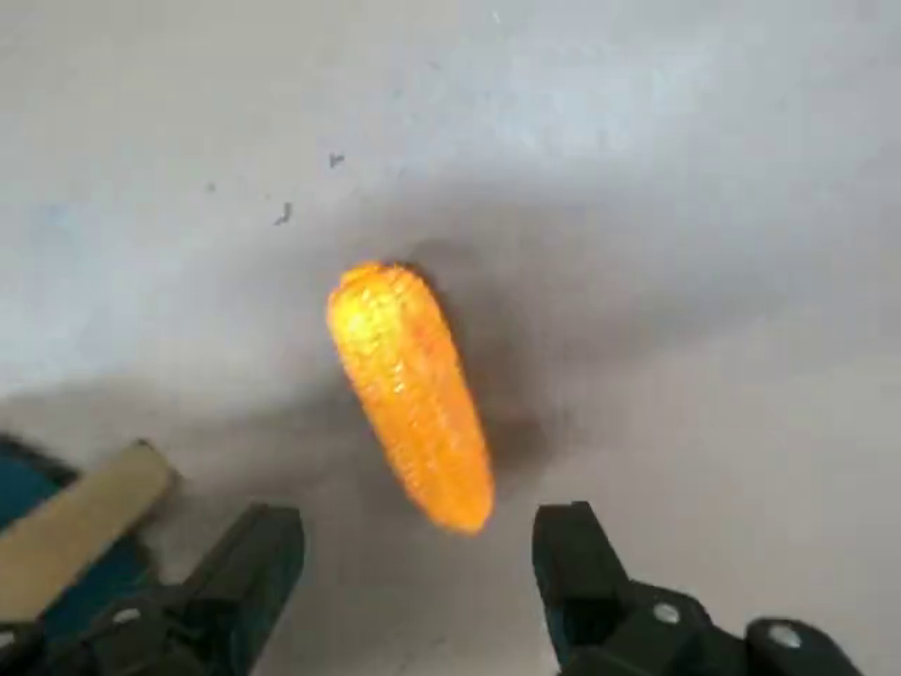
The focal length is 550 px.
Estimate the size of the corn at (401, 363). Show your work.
True size: about 12.7 cm
Edge pixels: (364, 265), (466, 531)
Size in the image = sqrt((466 - 364)^2 + (531 - 265)^2) = 285 px
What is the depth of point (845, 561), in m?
0.267
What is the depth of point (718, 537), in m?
0.271
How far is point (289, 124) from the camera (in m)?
0.238
